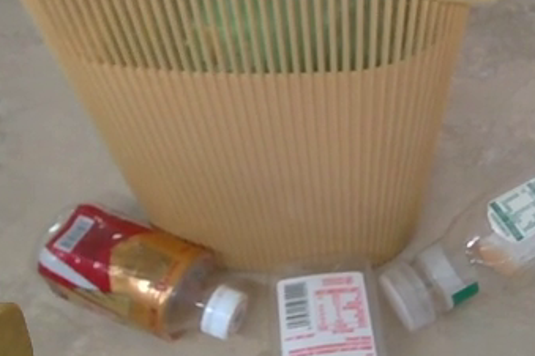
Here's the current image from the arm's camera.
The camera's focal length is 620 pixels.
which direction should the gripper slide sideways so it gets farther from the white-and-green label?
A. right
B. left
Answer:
B
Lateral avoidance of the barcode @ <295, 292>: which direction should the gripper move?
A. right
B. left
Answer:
A
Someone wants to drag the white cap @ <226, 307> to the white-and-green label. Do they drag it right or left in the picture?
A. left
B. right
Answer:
B
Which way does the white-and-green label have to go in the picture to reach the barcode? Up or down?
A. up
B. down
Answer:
B
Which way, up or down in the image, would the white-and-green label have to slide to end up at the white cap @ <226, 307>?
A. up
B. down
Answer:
B
